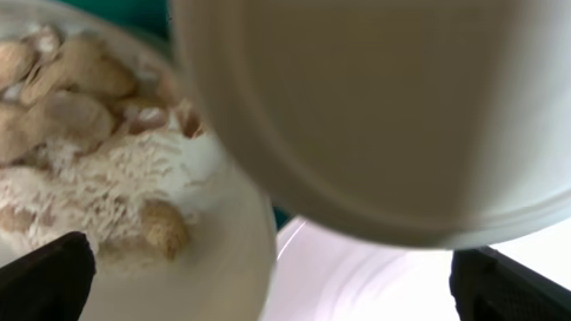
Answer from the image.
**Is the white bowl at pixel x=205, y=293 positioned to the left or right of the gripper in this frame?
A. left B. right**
A

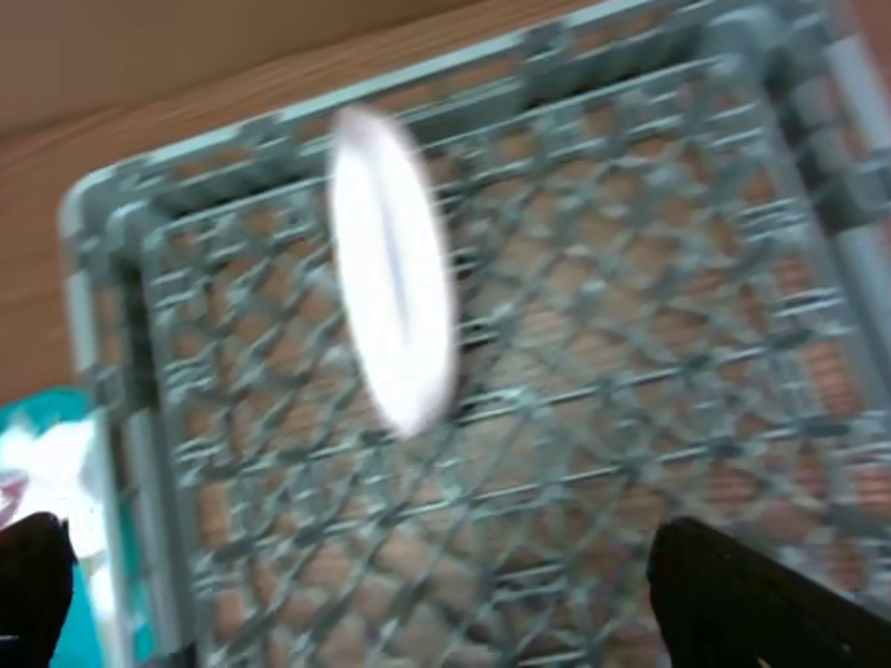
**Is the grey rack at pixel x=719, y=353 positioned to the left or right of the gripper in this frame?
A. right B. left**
A

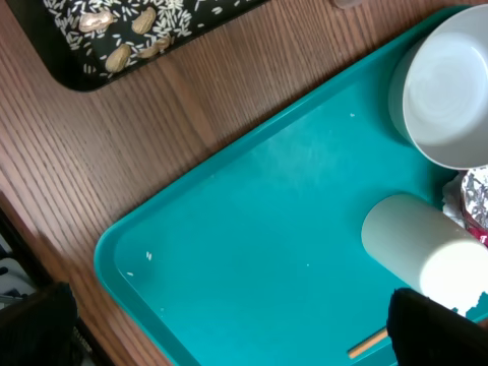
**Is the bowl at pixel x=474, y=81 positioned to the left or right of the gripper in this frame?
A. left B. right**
B

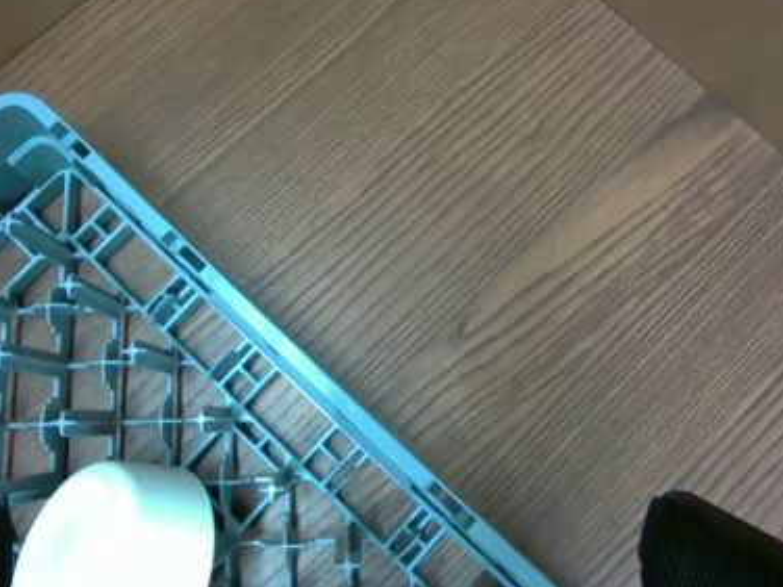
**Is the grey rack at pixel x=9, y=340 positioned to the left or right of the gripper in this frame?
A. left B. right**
A

